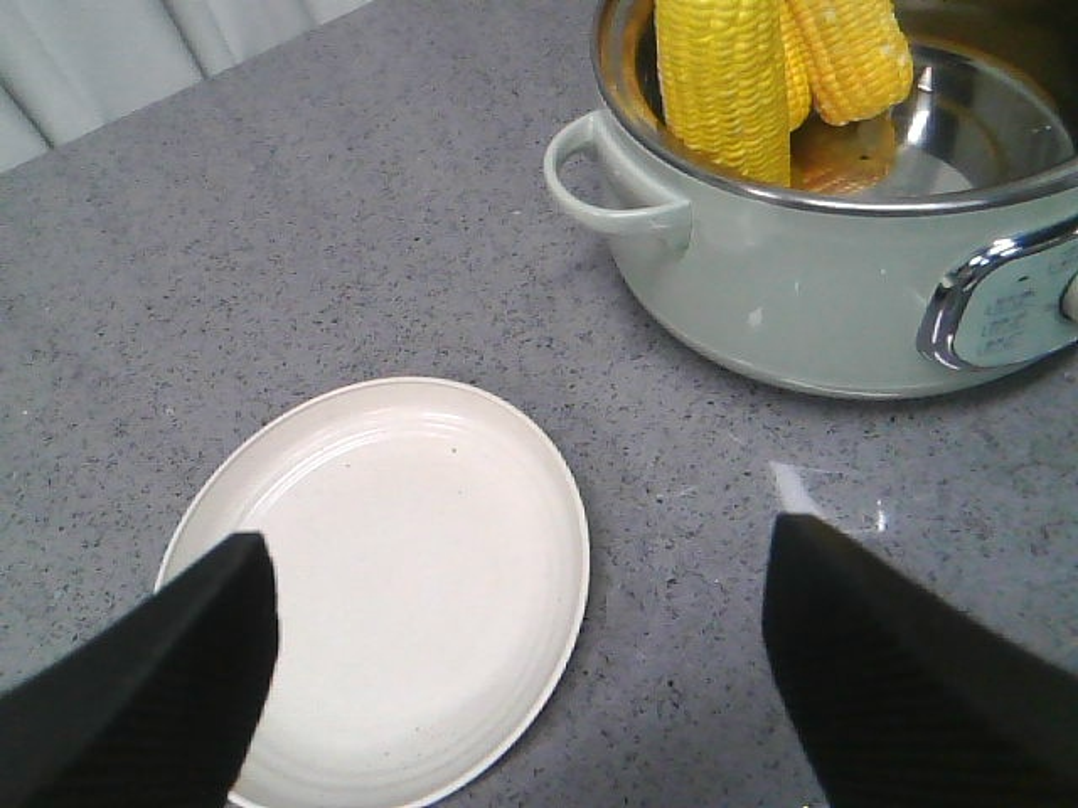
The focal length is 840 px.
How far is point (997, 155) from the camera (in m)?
0.402
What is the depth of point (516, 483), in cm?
39.0
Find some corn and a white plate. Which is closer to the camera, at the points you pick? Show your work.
Corn: at (720, 46), depth: about 29.6 cm
White plate: at (416, 512), depth: about 39.6 cm
Compare the depths: 29.6 < 39.6
Closer: corn
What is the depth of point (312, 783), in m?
0.327
